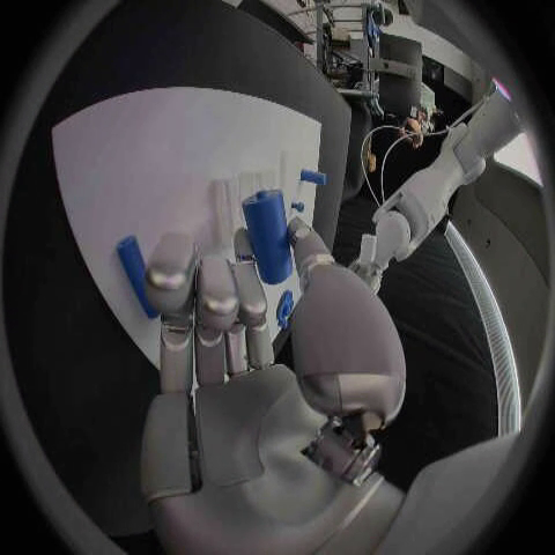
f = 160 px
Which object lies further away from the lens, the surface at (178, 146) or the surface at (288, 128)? The surface at (288, 128) lies farther out.
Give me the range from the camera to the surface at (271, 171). Close to 0.174 m.
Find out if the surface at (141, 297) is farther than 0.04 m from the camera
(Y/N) Y.
